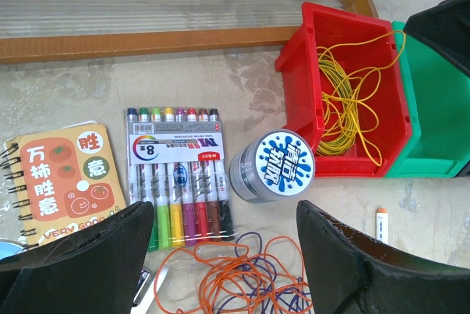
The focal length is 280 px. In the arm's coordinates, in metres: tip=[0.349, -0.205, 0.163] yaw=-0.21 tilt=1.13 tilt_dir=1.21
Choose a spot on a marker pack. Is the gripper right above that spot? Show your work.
Marker pack: pixel (175, 150)
Spot straight below the gripper: (186, 221)
Error right in the image ≈ -0.015 m
Error up in the image ≈ 0.069 m
Image right, in the arm's axes = (cos(yaw), sin(yaw)) = (cos(-0.21), sin(-0.21)) = (0.978, -0.208)
Image up, in the arm's axes = (-sin(yaw), cos(yaw)) = (0.208, 0.978)
Move = error right × image right + error up × image up = -0.015 × (0.978, -0.208) + 0.069 × (0.208, 0.978) = (0.000, 0.071) m
Goal = tip + move = (0.349, -0.205) + (0.000, 0.071) = (0.349, -0.134) m
Distance to move = √(0.000² + 0.071²) = 0.071 m
Lined up (within 0.02 m)? 0.071 ≥ 0.02, so no
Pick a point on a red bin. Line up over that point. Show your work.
Red bin: pixel (333, 26)
Spot straight below the gripper: (186, 221)
Error right in the image ≈ 0.145 m
Error up in the image ≈ 0.214 m
Image right, in the arm's axes = (cos(yaw), sin(yaw)) = (cos(-0.21), sin(-0.21)) = (0.978, -0.208)
Image up, in the arm's axes = (-sin(yaw), cos(yaw)) = (0.208, 0.978)
Move = error right × image right + error up × image up = 0.145 × (0.978, -0.208) + 0.214 × (0.208, 0.978) = (0.186, 0.179) m
Goal = tip + move = (0.349, -0.205) + (0.186, 0.179) = (0.535, -0.026) m
Distance to move = √(0.186² + 0.179²) = 0.258 m
Lined up already (within 0.02 m)? 0.258 ≥ 0.02, so no
